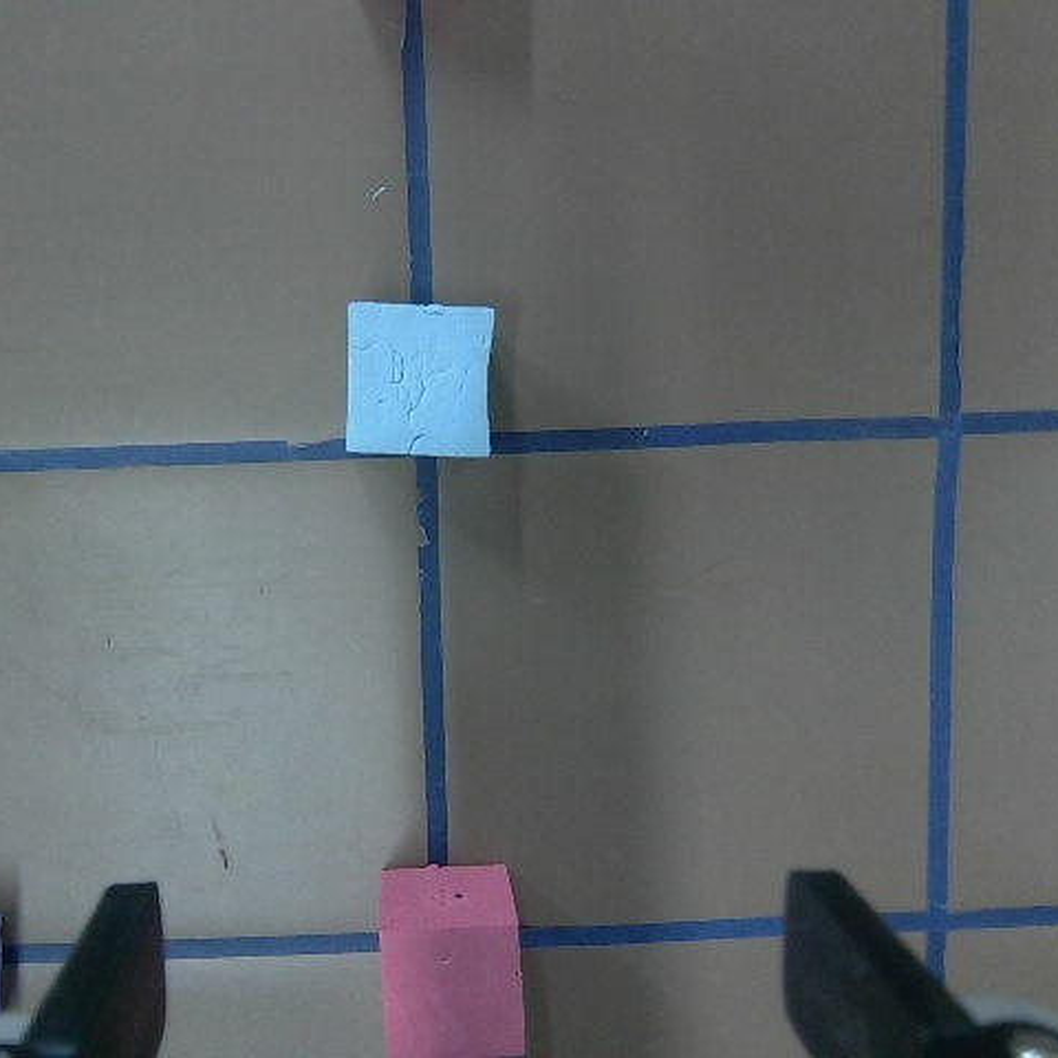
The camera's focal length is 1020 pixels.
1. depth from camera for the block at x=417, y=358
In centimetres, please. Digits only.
40.6
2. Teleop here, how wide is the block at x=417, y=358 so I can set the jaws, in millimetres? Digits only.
54
